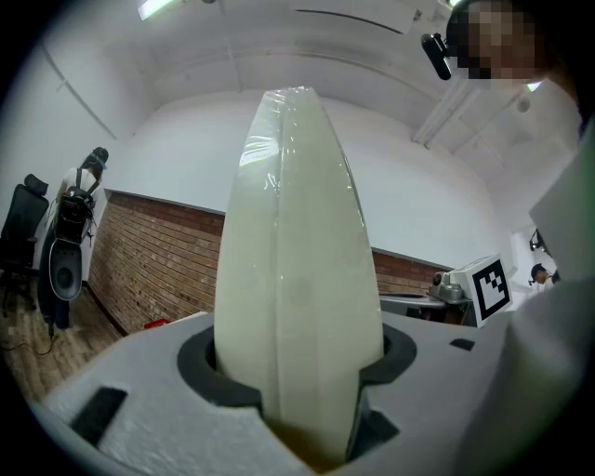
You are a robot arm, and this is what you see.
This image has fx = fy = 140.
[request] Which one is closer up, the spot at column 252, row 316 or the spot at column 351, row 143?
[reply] the spot at column 252, row 316
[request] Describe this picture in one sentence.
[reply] A fisheye view of a room with white walls and a low brick section, with a tall, pale, shiny plastic-wrapped object standing upright in the foreground and a few people around the edges.
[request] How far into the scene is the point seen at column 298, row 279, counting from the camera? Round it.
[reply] 0.07 metres
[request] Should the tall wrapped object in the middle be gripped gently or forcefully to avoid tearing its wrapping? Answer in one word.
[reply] Gently
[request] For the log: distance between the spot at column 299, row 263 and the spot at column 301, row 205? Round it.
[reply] 0.03 metres
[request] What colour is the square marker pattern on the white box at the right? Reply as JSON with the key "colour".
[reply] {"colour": "black and white"}
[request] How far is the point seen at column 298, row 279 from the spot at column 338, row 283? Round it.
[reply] 0.02 metres
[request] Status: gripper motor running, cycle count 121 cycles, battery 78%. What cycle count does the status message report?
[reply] 121 cycles
